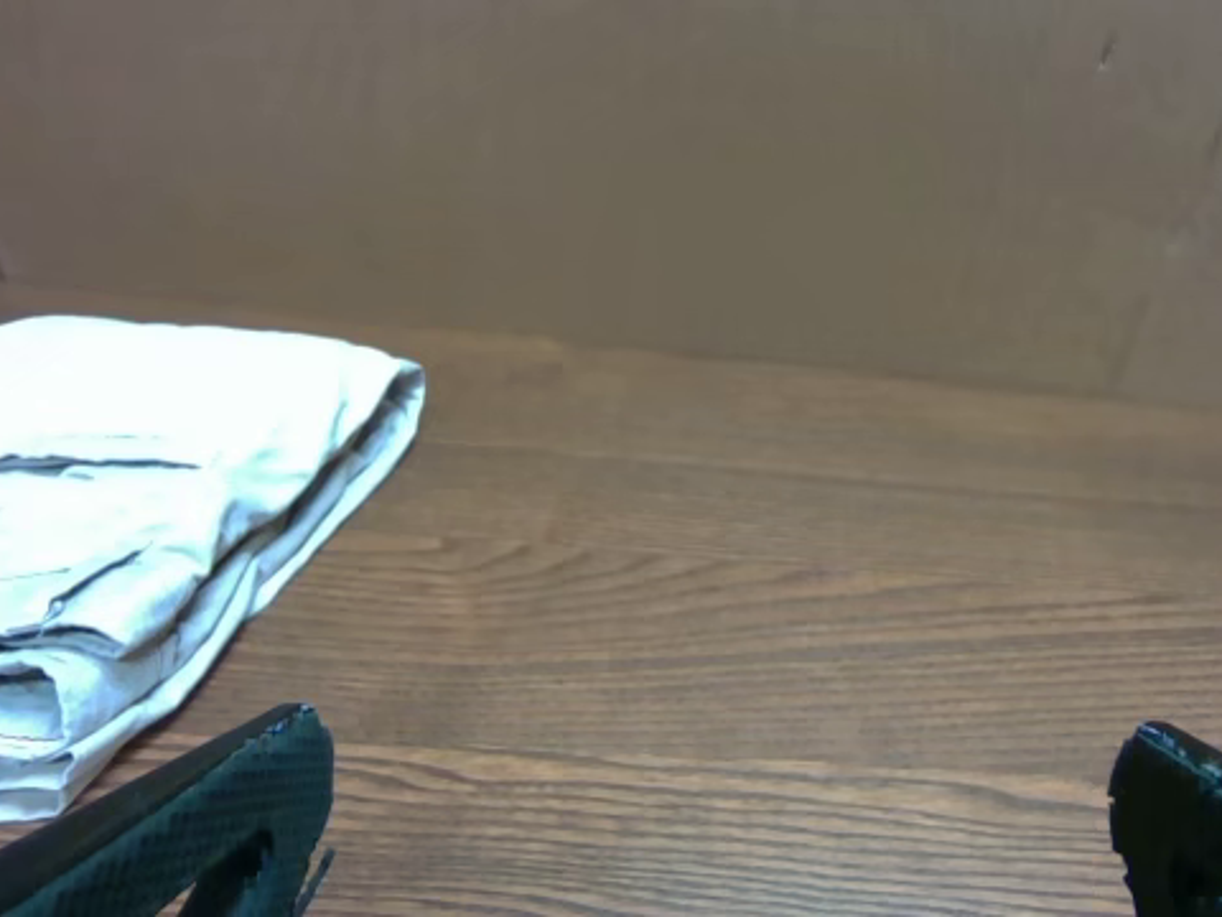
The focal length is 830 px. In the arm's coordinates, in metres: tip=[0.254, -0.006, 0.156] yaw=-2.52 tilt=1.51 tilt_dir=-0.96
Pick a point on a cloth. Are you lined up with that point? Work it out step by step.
Cloth: at (151, 457)
Where the gripper would land if lowered straight down: below the image
Offset right in the image ≈ -0.223 m
Offset up in the image ≈ 0.228 m
Image right, in the arm's axes = (cos(yaw), sin(yaw)) = (cos(-2.52), sin(-2.52)) = (-0.813, -0.582)
Image up, in the arm's axes = (-sin(yaw), cos(yaw)) = (0.582, -0.813)
Move = offset right × image right + offset up × image up = -0.223 × (-0.813, -0.582) + 0.228 × (0.582, -0.813) = (0.314, -0.056) m
Target = tip + move = (0.254, -0.006) + (0.314, -0.056) = (0.568, -0.062) m
Distance to move = √(0.314² + (-0.056)²) = 0.319 m
Lined up (within 0.02 m)? 0.319 ≥ 0.02, so no
